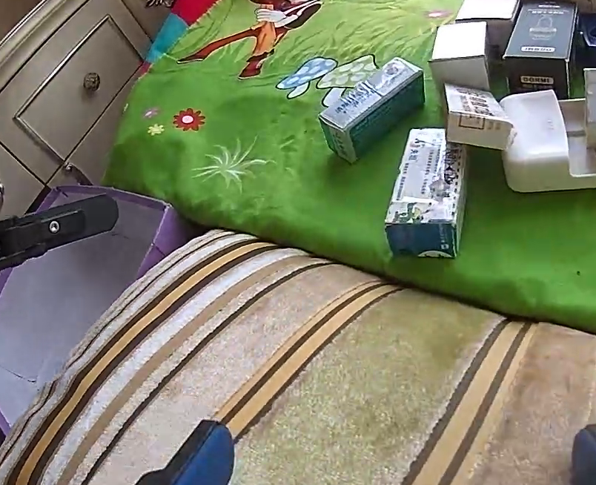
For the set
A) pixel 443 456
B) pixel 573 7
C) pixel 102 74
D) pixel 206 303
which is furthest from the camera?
pixel 102 74

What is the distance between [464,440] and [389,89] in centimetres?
21.4

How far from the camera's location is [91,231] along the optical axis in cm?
21.2

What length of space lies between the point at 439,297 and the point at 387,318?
38 millimetres

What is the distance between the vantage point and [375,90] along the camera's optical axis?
0.269 m

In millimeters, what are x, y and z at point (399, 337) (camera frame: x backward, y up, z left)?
(-167, -36, -38)

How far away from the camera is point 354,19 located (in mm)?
420

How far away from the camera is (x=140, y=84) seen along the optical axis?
0.467m

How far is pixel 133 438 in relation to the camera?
0.149 meters

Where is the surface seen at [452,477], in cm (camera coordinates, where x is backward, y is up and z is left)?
(-10.7, -6.4, -4.0)

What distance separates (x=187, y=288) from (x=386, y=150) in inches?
5.77

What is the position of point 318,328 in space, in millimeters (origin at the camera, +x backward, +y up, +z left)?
(-177, -34, -8)

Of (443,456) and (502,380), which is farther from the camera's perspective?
(502,380)

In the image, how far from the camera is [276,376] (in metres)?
0.158

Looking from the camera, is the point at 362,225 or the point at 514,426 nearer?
the point at 514,426

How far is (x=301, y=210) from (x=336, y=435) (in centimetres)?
16.5

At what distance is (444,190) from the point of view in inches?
8.01

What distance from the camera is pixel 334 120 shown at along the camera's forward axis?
26.5 cm

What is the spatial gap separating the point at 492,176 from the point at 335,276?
10.2 centimetres

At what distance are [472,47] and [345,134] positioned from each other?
0.310ft

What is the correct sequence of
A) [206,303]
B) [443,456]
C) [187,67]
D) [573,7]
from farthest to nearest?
[187,67]
[573,7]
[206,303]
[443,456]

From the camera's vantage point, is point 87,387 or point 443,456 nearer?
point 443,456

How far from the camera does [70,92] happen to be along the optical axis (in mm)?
579
